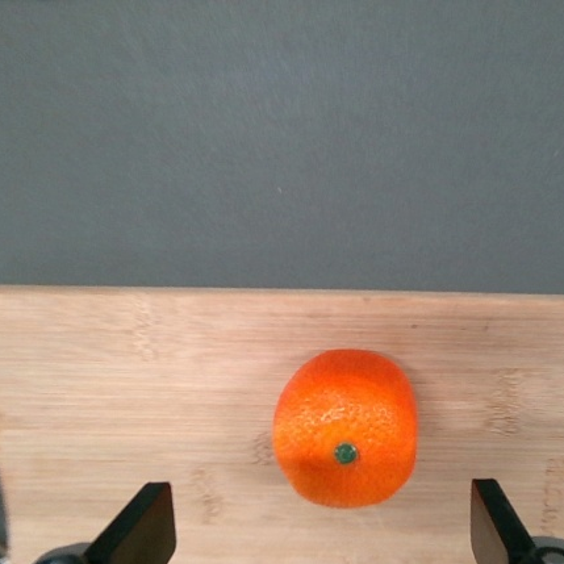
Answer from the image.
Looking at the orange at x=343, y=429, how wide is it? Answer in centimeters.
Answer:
Roughly 6.2cm
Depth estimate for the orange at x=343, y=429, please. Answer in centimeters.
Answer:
Roughly 20.8cm
